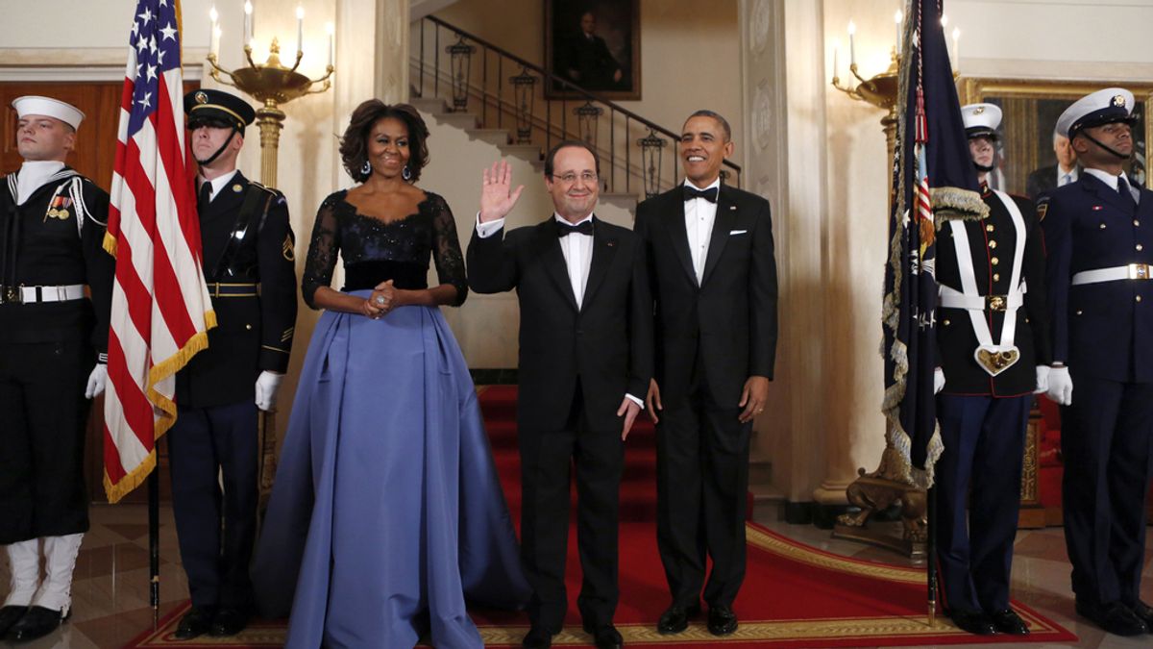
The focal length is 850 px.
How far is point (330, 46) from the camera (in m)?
4.414
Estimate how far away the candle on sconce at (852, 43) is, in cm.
453.1
